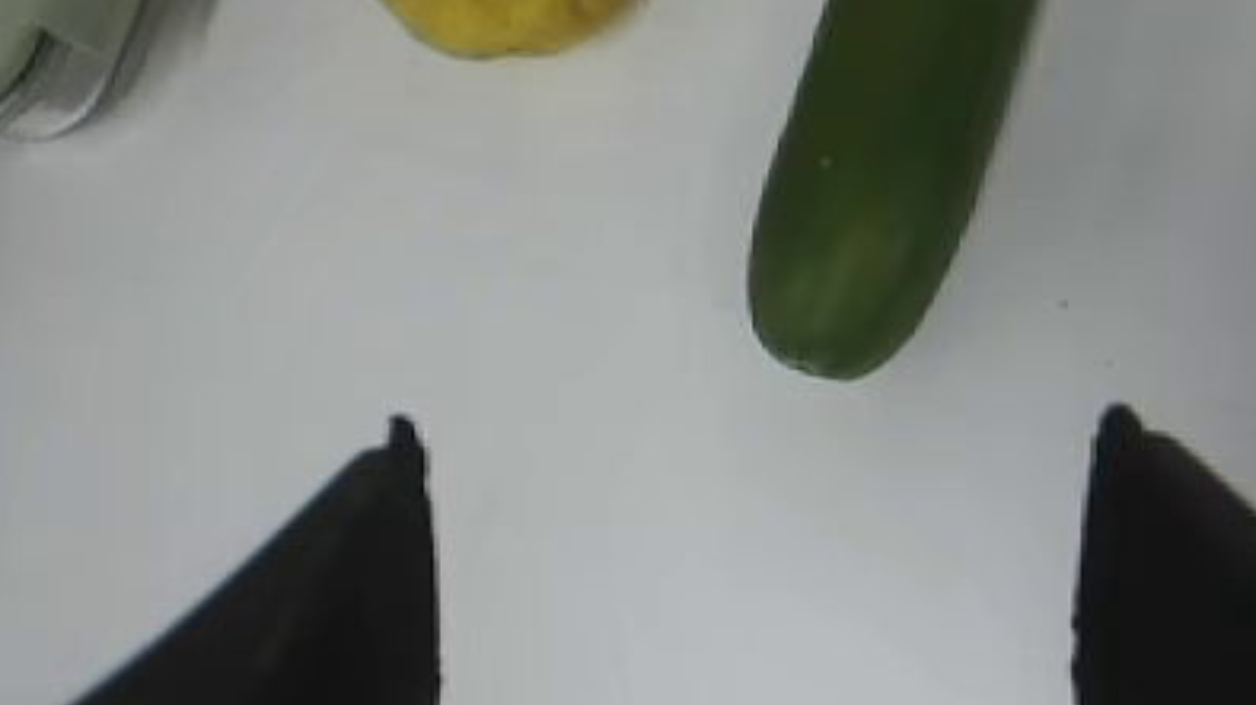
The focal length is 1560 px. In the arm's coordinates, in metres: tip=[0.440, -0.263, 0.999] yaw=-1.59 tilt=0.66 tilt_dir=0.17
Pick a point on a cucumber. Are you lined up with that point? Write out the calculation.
Cucumber: pixel (900, 103)
Spot straight below the gripper: (887, 558)
Offset right in the image ≈ 0.007 m
Offset up in the image ≈ 0.091 m
Image right, in the arm's axes = (cos(yaw), sin(yaw)) = (cos(-1.59), sin(-1.59)) = (-0.019, -1.000)
Image up, in the arm's axes = (-sin(yaw), cos(yaw)) = (1.000, -0.019)
Move = offset right × image right + offset up × image up = 0.007 × (-0.019, -1.000) + 0.091 × (1.000, -0.019) = (0.091, -0.009) m
New position = tip + move = (0.440, -0.263) + (0.091, -0.009) = (0.531, -0.272) m
Distance to move = √(0.091² + (-0.009)²) = 0.091 m
Lined up (within 0.02 m)? 0.091 ≥ 0.02, so no
